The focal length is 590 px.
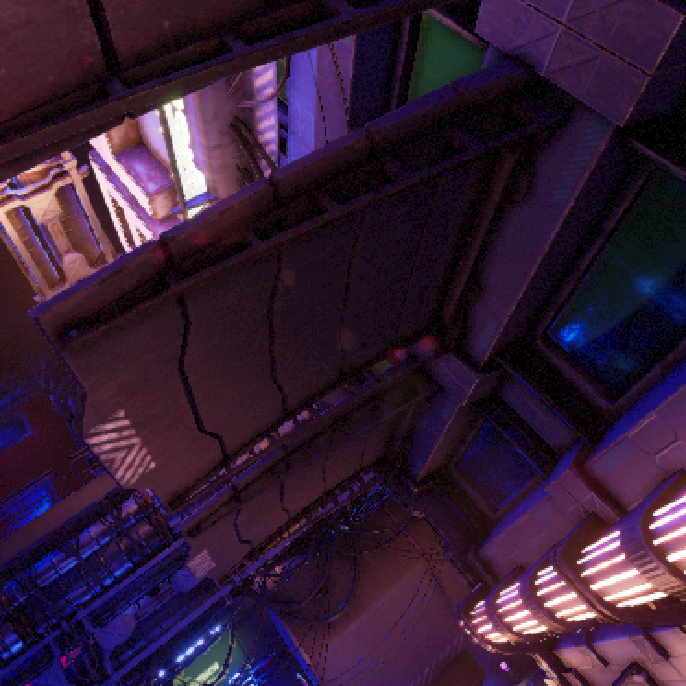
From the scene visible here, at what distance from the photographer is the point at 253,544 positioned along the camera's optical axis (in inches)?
430

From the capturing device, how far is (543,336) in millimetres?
7601

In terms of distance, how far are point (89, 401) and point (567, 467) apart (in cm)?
579

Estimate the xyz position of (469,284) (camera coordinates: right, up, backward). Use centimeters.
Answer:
(147, 70, -701)

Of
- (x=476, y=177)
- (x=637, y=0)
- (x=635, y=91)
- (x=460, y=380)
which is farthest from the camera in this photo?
(x=460, y=380)

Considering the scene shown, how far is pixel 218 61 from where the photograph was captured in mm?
2558

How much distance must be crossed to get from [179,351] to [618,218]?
13.8ft

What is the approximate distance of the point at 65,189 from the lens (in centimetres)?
1653

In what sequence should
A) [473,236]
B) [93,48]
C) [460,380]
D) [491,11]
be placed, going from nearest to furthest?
[93,48]
[491,11]
[473,236]
[460,380]

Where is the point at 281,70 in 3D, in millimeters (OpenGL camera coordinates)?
(-1007, 4391, -9183)

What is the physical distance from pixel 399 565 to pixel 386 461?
1331 centimetres

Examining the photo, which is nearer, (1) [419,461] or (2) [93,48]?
(2) [93,48]

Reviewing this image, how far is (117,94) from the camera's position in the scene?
7.89 feet

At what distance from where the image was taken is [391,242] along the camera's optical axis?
5.52m

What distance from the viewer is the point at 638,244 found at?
5854mm

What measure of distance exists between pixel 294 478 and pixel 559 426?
13.3 feet

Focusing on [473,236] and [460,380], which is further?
[460,380]

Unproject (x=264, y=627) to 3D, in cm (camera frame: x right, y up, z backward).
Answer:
(-679, -2397, -5146)

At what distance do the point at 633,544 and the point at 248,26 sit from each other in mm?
5602

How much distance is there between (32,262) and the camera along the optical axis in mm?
16872

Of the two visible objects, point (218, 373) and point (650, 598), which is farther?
point (650, 598)

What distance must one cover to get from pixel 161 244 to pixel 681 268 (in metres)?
4.76

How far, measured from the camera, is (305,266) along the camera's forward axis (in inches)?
191
